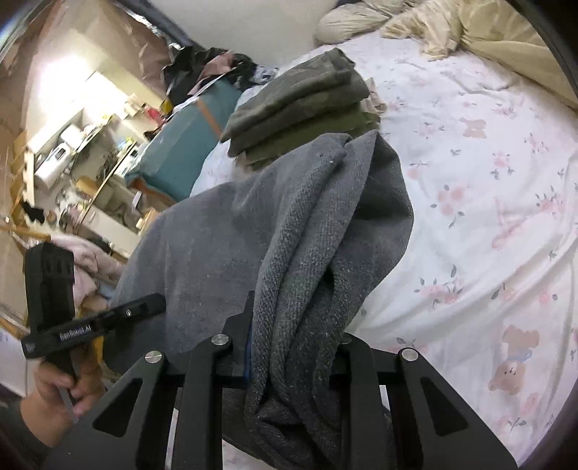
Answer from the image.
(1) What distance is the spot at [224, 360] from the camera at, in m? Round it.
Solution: 0.07
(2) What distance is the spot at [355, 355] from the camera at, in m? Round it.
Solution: 0.07
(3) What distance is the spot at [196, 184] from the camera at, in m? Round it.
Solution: 0.56
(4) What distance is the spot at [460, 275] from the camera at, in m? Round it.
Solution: 0.16
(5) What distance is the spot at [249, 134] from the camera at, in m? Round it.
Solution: 0.38
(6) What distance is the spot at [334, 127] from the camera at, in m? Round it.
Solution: 0.33
